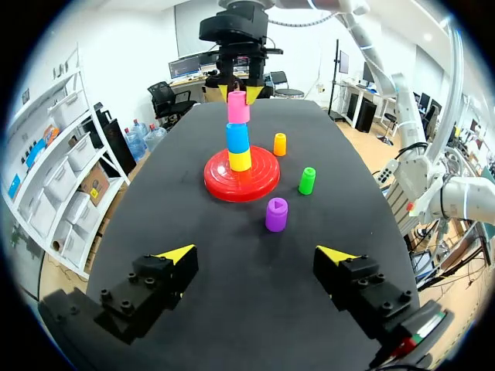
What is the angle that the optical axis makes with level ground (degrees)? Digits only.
45
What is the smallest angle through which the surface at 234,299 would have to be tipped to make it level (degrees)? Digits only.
0
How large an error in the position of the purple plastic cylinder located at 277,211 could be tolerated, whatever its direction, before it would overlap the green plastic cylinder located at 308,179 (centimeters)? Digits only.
7.6
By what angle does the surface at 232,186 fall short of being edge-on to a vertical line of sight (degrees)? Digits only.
83
